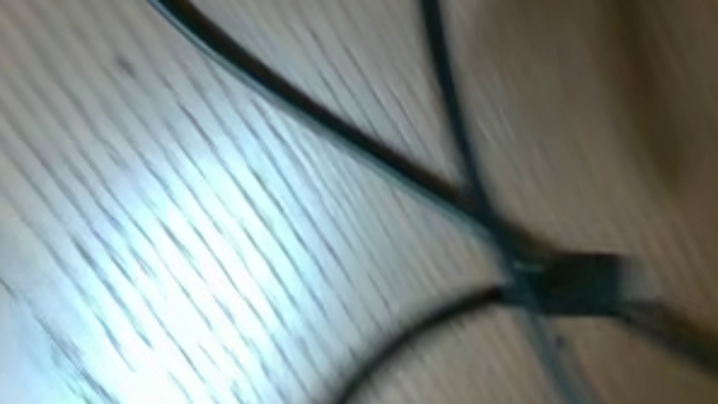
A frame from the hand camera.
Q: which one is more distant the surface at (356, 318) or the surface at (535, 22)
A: the surface at (356, 318)
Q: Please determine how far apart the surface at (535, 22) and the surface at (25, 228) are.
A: approximately 0.143 m
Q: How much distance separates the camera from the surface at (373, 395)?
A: approximately 0.214 m
